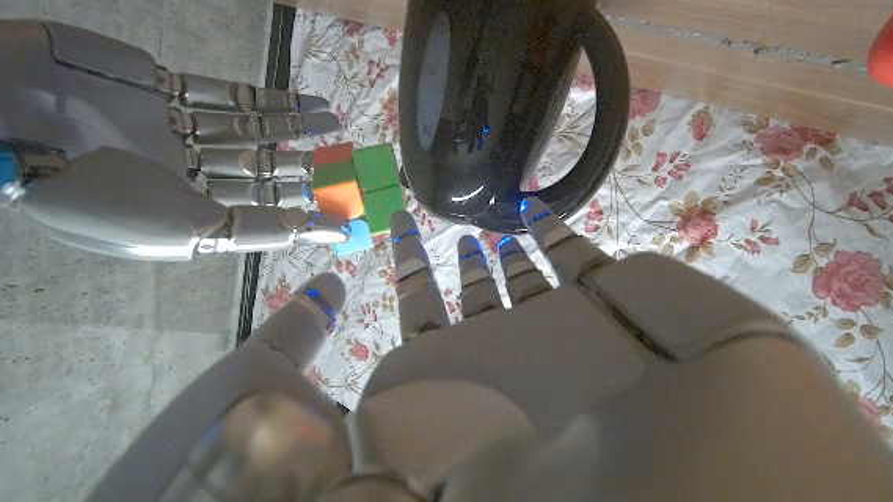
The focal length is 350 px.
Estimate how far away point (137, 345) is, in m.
0.784
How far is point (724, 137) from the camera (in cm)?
53.4
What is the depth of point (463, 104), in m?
0.265
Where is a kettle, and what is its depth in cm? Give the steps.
Pixel: (493, 79)
Edges: (399, 85), (630, 85)
Span in pixels = 630 - 399 = 231 px
Physical span: about 18.1 cm
Depth = focal length * physical span / span in pixels = 350 * 18.1 / 231 = 27.4 cm
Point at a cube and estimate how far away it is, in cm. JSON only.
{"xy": [357, 195], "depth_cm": 20.8}
